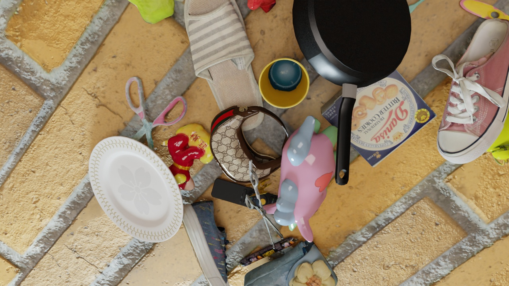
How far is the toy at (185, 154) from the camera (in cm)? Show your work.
Edge pixels: (169, 168), (209, 134)
True size across the line of sight ≈ 10.4 cm
Size in the image = √((209 - 169)² + (168 - 134)²) = 52 px
Focal length ≈ 360 px
Depth = focal length × true size / size in the image = 360 × 10.4 / 52 = 72.0 cm
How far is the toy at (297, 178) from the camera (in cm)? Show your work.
Edge pixels: (317, 119), (283, 225)
True size across the line of sight ≈ 19.9 cm
Size in the image = √((317 - 283)² + (225 - 119)²) = 111 px
Depth = focal length × true size / size in the image = 360 × 19.9 / 111 = 64.5 cm
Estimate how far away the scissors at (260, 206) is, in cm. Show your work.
Edge pixels: (248, 161), (281, 240)
True size across the line of sight ≈ 15.7 cm
Size in the image = √((281 - 248)² + (240 - 161)²) = 86 px
Depth = focal length × true size / size in the image = 360 × 15.7 / 86 = 65.7 cm
